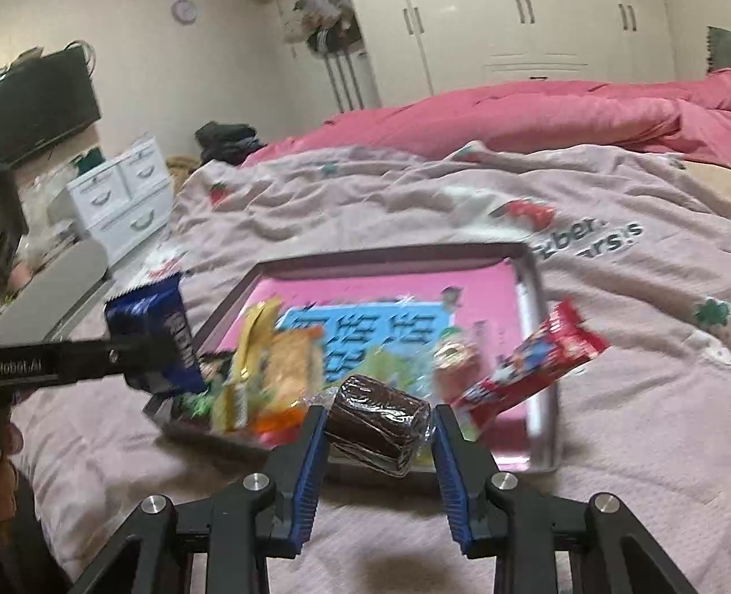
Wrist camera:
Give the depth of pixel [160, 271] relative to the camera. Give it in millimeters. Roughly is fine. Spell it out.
Five hundred forty-four millimetres.
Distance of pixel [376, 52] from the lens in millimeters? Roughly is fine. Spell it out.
Two thousand one hundred forty millimetres.
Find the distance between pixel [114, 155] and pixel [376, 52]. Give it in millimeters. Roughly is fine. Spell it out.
One thousand nine hundred millimetres.
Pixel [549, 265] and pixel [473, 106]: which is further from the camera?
Pixel [473, 106].
